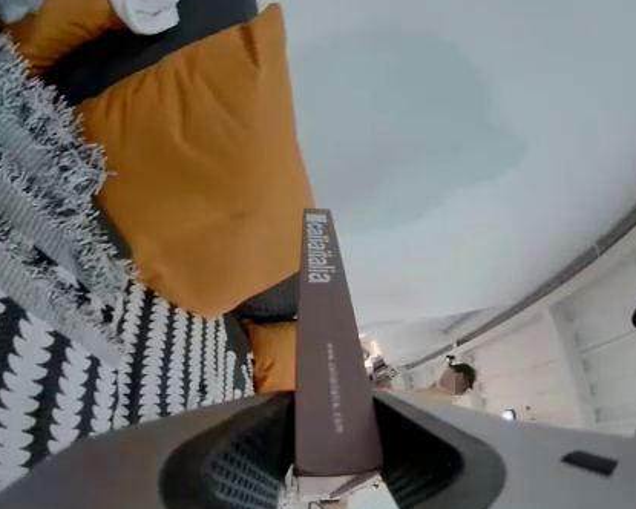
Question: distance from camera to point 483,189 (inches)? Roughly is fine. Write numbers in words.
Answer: Twenty-one inches

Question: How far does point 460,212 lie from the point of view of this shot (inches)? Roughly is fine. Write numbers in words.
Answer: Twenty-four inches

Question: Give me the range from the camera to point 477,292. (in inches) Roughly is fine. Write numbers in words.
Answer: Forty-two inches

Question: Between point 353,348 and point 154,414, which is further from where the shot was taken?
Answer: Point 154,414

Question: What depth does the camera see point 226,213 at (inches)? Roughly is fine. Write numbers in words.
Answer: Thirteen inches

